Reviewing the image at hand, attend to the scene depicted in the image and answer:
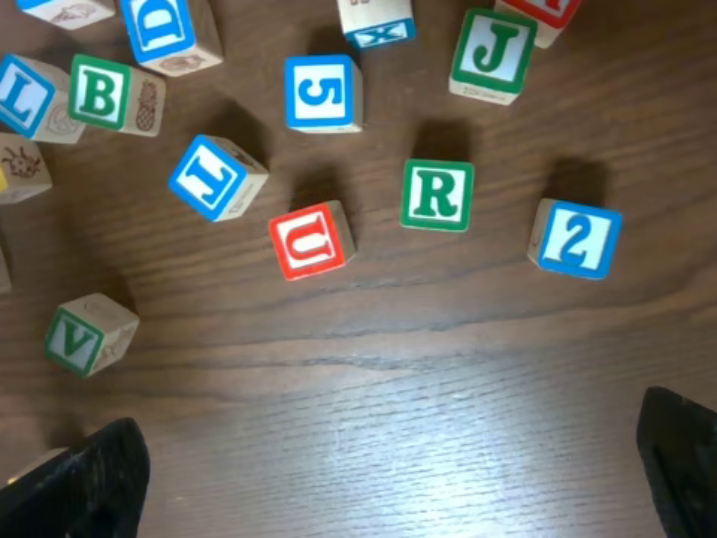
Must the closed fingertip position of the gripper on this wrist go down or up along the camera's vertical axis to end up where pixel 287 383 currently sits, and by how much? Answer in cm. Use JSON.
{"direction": "down", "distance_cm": 2.9}

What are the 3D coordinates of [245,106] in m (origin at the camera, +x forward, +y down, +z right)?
(0.248, -0.083, -0.057)

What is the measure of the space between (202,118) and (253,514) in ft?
0.75

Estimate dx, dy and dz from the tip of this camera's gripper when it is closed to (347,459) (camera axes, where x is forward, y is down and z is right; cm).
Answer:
(18.0, 7.4, -0.9)

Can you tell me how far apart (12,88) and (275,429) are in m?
0.22

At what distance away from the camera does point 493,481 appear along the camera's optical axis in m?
0.26

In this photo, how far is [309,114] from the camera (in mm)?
214

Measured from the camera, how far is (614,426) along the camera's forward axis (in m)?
0.25

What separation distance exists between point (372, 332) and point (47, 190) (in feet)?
0.65

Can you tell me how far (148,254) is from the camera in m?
0.27

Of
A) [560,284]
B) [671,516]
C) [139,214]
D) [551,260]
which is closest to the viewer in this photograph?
[671,516]

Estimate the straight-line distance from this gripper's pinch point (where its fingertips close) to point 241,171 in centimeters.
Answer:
16.1

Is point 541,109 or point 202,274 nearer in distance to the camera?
point 541,109

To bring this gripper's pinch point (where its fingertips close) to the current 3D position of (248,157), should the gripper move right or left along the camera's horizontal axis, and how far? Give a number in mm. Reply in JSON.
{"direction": "left", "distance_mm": 58}

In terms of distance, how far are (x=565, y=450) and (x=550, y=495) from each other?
0.091ft

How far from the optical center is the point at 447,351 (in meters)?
0.25

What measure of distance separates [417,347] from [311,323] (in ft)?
0.19

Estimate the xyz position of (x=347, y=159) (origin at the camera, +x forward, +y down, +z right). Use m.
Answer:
(0.245, -0.055, -0.005)

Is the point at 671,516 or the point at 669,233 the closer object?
the point at 671,516

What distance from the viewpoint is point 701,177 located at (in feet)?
0.72

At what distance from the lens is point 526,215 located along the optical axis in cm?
23.5

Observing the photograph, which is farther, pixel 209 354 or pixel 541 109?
pixel 209 354

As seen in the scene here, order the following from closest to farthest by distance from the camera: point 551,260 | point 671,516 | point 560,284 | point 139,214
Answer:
point 671,516 → point 551,260 → point 560,284 → point 139,214

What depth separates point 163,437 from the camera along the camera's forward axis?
0.961ft

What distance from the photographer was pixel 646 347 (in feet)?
0.78

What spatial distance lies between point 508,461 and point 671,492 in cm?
18.9

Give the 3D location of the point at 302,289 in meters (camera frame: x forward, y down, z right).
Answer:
(0.261, 0.011, -0.030)
